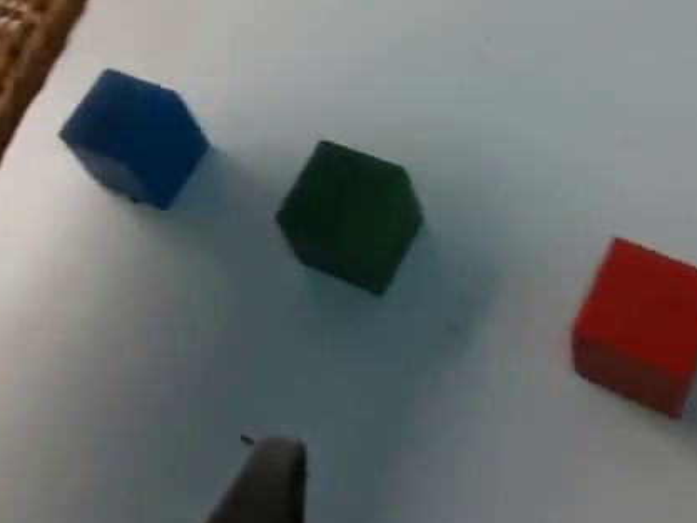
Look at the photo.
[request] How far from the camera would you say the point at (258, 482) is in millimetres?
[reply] 103
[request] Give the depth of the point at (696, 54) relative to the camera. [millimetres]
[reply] 547
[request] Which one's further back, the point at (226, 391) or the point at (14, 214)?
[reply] point at (14, 214)
